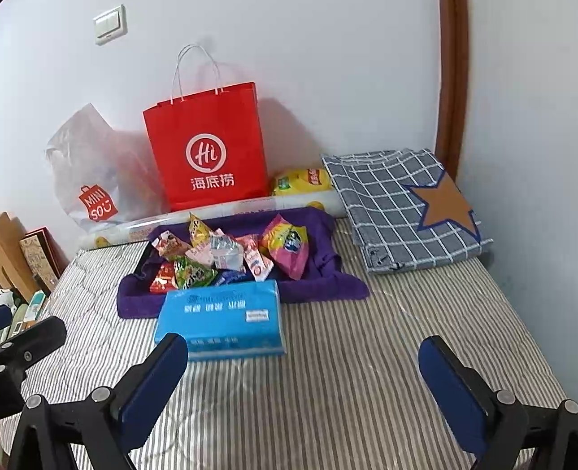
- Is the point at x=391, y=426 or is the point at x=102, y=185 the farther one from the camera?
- The point at x=102, y=185.
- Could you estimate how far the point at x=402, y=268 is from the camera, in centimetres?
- 40.3cm.
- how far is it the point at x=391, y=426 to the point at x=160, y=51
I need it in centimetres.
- 78.4cm.
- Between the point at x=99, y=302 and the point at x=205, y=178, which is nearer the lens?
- The point at x=99, y=302.
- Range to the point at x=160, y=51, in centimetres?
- 47.7cm.
